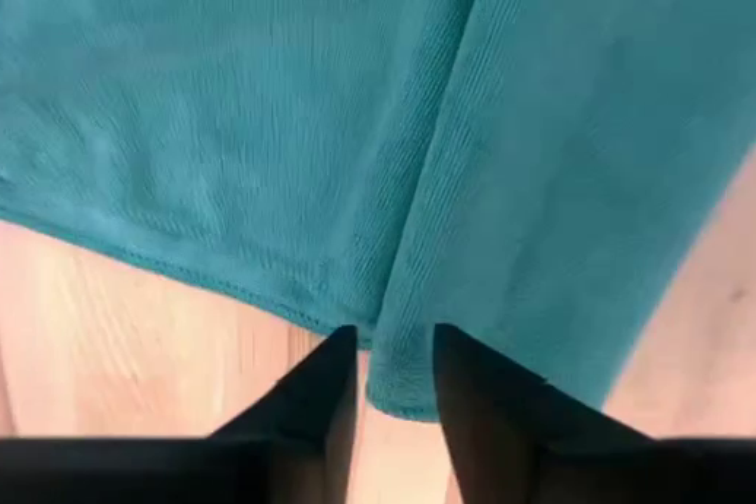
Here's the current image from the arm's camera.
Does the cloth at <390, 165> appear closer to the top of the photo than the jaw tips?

yes

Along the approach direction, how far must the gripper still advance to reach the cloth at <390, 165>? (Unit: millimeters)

37

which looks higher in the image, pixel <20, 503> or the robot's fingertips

the robot's fingertips

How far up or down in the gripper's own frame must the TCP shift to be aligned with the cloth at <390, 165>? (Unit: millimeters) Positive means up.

37

